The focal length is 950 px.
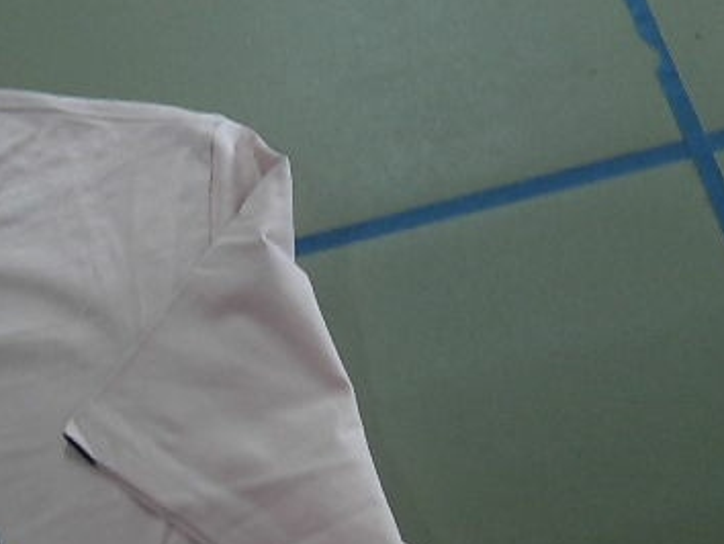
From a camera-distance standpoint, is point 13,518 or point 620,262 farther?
point 620,262

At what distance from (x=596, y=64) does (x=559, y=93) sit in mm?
25

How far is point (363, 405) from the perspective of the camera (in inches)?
16.76

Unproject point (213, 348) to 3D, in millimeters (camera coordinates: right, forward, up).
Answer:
(-68, 432, -35)

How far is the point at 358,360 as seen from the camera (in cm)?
43.4

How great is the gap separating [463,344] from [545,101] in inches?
5.25

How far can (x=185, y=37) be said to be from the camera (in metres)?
0.501

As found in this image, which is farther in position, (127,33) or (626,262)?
(127,33)

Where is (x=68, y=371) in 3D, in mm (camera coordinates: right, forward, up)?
(-136, 427, -46)

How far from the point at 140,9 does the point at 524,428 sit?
0.971 feet

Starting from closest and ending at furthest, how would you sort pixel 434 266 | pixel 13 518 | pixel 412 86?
pixel 13 518, pixel 434 266, pixel 412 86

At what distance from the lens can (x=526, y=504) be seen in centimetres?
40.9

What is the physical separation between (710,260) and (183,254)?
0.800ft

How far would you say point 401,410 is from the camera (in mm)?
425

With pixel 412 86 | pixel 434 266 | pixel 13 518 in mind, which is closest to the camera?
pixel 13 518

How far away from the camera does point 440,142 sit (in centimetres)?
47.7

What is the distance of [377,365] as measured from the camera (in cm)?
43.3

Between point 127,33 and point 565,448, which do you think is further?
point 127,33

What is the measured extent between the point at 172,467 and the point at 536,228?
0.203 meters

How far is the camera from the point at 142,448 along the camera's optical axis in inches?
16.21

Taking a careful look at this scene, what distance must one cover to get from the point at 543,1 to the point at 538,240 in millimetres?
134

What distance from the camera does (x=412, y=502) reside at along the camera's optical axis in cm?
40.9

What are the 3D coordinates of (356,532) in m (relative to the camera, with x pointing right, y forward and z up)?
(-0.002, 0.401, -0.112)
